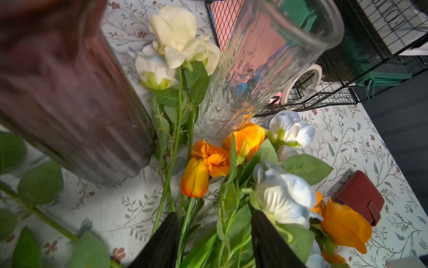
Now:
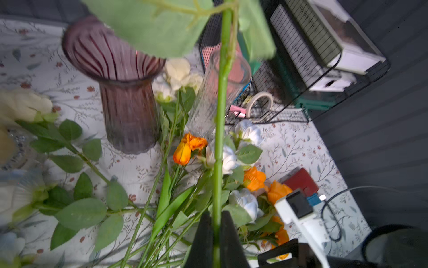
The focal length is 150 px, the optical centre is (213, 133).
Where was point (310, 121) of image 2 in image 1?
[359, 102]
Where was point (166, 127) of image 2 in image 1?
[164, 133]
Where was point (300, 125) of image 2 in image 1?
[346, 108]
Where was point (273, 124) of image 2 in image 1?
[314, 111]
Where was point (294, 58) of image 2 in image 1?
[366, 4]
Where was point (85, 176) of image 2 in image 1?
[30, 234]
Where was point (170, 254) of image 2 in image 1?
out of view
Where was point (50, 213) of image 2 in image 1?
out of view
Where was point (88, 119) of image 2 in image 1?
hidden
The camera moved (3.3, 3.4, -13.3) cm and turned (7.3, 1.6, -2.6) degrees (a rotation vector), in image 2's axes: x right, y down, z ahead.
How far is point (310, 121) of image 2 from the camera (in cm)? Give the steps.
Match in image 1: (359, 102)
Lens distortion: small
With the camera's turn undone = (359, 102) rotated by (-7.3, -1.6, 2.6) degrees = (350, 128)
Shift in x = 350 - 310 = 40 px
Pixels from centre = 350 - 213 = 137 px
Depth = (focal length * move right - pixels from centre * move ahead) / shift = (150 * 3.3 - 137 * (-13.3)) / 40 = (495 - (-1822.1)) / 40 = 2317.1 / 40 = 57.9 cm
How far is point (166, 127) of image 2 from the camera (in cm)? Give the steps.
Match in image 1: (164, 133)
Lens distortion: small
With the camera's turn undone = (164, 133) rotated by (-7.3, -1.6, 2.6) degrees = (159, 150)
Shift in y = 150 - 127 = 23 px
Pixels from centre = 150 - 133 = 17 px
Depth = (focal length * move down - pixels from centre * move ahead) / shift = (150 * 3.4 - 17 * (-13.3)) / 23 = (510 - (-226.1)) / 23 = 736.1 / 23 = 32.0 cm
